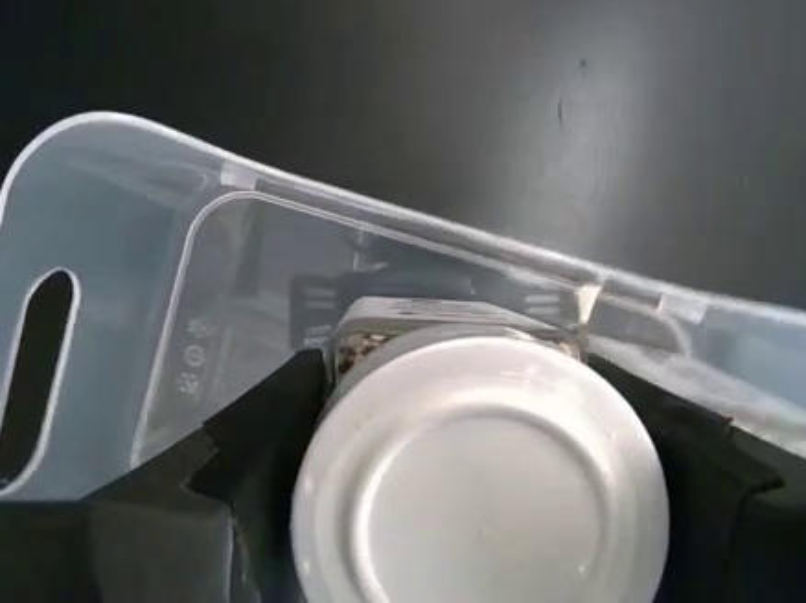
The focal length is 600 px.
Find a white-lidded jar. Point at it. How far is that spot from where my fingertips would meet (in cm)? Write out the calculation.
Where the fingertips would meet: pixel (449, 377), depth ~ 10.9 cm
White-lidded jar: pixel (479, 471), depth ~ 7.0 cm
Ahead = object depth - fingertip depth = 7.0 - 10.9 = -3.9 cm
Right of the fingertips ~ 0.0 cm
Down from the fingertips ~ 0.4 cm
Straight-line distance = sqrt(ahead**2 + right**2 + down**2) = sqrt((-3.9)**2 + 0.0**2 + 0.4**2) = 3.9 cm
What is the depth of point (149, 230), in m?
0.201
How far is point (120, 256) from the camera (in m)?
0.163
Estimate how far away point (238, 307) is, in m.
0.203
